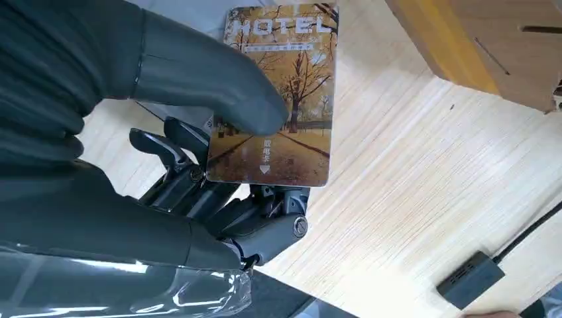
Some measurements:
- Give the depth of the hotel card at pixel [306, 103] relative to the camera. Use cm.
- 11.9 cm
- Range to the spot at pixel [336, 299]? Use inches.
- 12.1 in
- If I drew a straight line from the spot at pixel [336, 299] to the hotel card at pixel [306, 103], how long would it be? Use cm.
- 26.2 cm
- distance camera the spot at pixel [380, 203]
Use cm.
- 26.6 cm
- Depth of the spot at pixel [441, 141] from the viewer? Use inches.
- 9.9 in
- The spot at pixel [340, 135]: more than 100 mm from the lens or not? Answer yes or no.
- Yes
